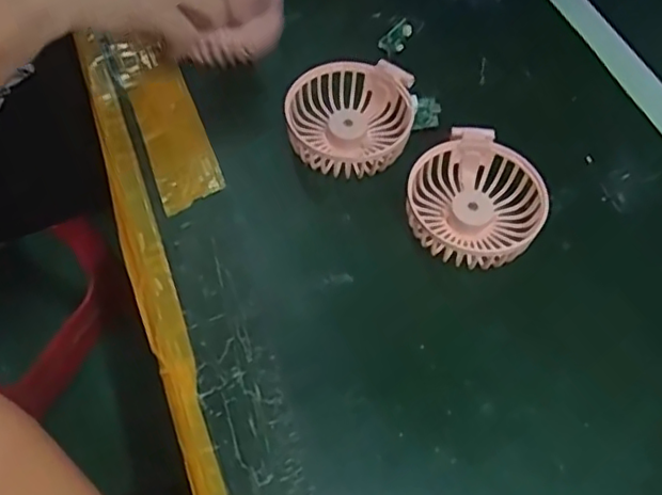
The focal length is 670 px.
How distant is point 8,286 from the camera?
1183mm

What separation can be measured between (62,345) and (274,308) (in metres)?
0.68

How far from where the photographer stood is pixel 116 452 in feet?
3.38

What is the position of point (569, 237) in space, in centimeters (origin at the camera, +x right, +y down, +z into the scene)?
(16.1, -0.7, 45.0)

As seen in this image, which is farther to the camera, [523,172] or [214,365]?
[523,172]

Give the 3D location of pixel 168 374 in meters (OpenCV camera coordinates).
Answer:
(-0.097, 0.076, 0.397)

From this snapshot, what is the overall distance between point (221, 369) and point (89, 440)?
728mm

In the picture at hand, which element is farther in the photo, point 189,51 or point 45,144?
point 45,144

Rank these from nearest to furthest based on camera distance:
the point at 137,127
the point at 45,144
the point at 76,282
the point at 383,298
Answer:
the point at 383,298
the point at 137,127
the point at 45,144
the point at 76,282

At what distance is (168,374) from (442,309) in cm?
17.3

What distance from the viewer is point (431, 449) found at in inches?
14.78

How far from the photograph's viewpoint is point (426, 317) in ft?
1.38

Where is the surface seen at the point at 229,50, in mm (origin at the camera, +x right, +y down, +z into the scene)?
(-78, -151, 509)

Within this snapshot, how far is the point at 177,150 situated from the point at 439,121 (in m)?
0.19

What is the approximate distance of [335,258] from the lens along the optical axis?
44.3 cm

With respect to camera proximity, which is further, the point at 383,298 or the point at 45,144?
the point at 45,144

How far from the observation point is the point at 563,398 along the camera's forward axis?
0.39 meters

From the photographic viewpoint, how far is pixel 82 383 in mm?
1011

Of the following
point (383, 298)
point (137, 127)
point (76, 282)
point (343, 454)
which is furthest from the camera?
point (76, 282)

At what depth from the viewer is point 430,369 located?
40.0 centimetres

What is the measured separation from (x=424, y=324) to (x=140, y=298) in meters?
0.18

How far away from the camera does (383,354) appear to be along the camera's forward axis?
0.40 metres

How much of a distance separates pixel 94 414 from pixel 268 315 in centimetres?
71.6
